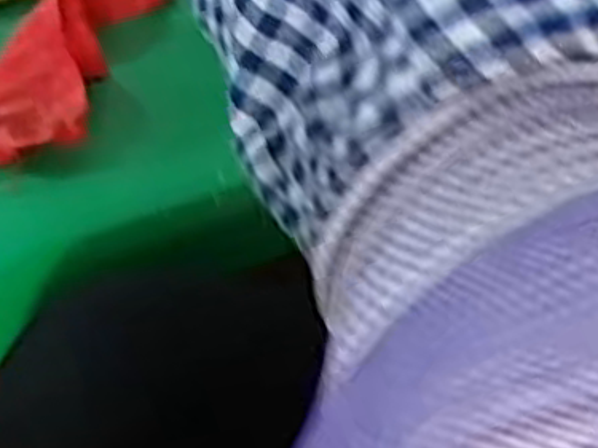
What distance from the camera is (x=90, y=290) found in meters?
0.433

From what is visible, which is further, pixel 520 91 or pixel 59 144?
pixel 59 144

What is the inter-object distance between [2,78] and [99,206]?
101mm

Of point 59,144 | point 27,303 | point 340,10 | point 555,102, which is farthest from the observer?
point 59,144

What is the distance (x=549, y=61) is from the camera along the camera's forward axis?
158 millimetres

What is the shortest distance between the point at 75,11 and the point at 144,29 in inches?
3.19

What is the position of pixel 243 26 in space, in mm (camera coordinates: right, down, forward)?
(-10, -35, 205)

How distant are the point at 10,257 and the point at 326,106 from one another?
0.272 meters

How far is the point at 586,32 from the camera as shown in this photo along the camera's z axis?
0.158 meters

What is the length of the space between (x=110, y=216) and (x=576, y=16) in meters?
0.319

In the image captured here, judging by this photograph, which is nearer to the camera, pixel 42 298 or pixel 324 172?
pixel 324 172

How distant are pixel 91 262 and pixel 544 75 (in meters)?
0.299

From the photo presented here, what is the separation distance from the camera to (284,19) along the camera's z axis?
0.201 metres

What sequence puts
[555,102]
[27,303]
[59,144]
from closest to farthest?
[555,102]
[27,303]
[59,144]

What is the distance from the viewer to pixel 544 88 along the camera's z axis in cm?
15.7

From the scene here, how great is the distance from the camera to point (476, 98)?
6.23 inches

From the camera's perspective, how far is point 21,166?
1.591 ft

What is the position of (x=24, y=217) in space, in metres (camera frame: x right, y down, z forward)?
(-0.107, -0.003, 0.458)

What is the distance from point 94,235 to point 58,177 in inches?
1.90

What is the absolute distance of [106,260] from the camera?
437 mm

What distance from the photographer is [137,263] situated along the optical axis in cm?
44.3

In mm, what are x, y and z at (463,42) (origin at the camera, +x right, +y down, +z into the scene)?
(23, -25, 160)

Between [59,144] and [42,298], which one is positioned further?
[59,144]
